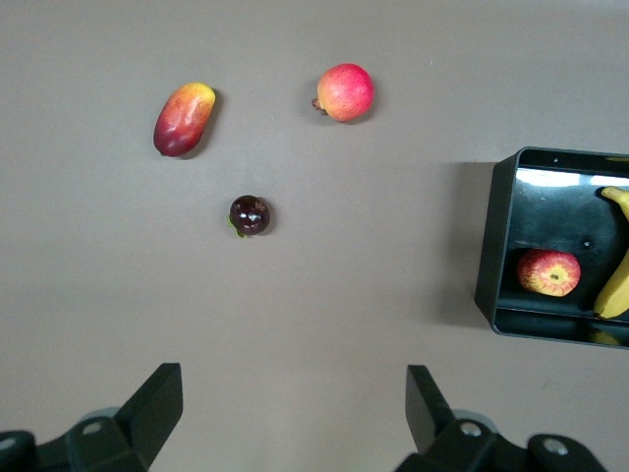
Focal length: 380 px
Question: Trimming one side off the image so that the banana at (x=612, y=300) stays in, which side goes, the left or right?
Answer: Left

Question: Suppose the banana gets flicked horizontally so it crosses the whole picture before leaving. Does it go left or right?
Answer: Left

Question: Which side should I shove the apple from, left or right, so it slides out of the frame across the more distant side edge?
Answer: Right

